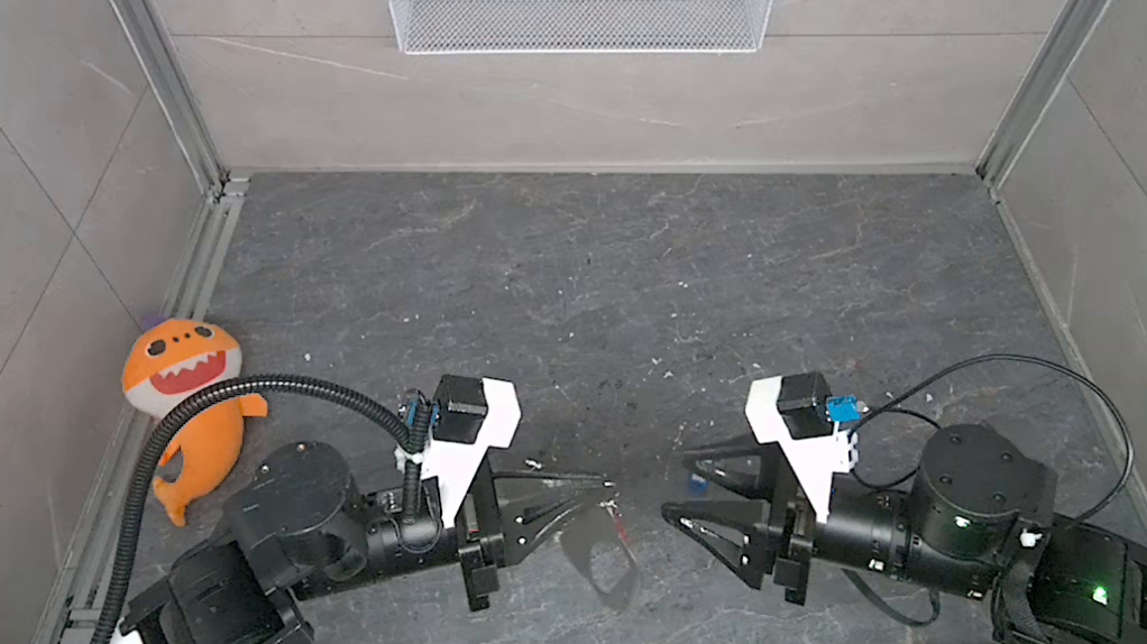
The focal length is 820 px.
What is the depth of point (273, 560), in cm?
45.8
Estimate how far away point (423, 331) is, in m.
1.056
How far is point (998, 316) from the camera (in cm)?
107.2
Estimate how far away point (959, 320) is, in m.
1.067
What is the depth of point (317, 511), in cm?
45.0
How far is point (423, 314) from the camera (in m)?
1.073
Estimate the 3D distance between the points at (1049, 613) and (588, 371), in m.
0.607
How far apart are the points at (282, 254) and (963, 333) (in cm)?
91.8
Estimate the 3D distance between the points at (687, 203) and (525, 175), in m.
0.244
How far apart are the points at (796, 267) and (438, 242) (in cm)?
49.8
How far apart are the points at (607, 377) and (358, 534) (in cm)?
54.9
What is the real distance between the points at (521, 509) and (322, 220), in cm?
74.9
